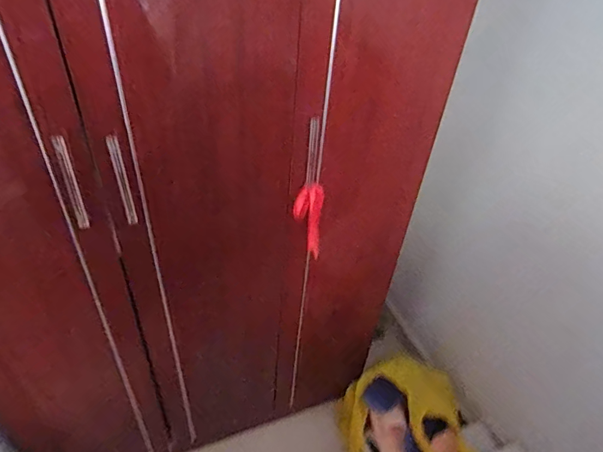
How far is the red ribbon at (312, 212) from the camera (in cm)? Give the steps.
Endpoints: (319, 184), (313, 258)
True size ≈ 15.1 cm
Size in pixels = √((319 - 313)² + (258 - 184)²) = 74 px
Focal length ≈ 420 px
Distance = focal length × true size / size in pixels = 420 × 15.1 / 74 = 85.7 cm
